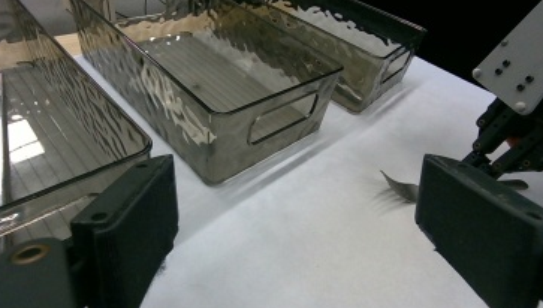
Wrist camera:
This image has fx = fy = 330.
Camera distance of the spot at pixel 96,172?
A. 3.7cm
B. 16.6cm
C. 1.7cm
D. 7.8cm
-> B. 16.6cm
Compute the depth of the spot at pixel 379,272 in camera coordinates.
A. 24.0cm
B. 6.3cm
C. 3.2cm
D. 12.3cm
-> A. 24.0cm
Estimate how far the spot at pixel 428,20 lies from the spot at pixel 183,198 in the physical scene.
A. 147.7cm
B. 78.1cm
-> B. 78.1cm
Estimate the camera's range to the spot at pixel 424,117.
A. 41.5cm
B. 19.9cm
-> A. 41.5cm
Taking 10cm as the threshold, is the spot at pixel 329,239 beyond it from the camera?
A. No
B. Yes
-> B. Yes
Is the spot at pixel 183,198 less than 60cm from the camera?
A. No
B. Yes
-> B. Yes
